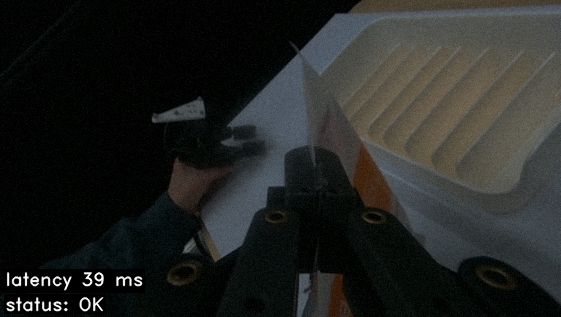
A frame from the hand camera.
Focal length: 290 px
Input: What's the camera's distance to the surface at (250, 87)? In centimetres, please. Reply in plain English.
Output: 131.9 cm.
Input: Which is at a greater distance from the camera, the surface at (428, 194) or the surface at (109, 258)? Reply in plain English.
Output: The surface at (109, 258) is further.
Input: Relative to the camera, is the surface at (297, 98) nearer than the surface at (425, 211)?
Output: No.
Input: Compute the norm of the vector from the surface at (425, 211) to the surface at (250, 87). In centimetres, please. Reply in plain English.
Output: About 114.4 cm, straight-line.
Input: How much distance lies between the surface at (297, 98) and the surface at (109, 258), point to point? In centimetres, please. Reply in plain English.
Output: About 39.8 cm.
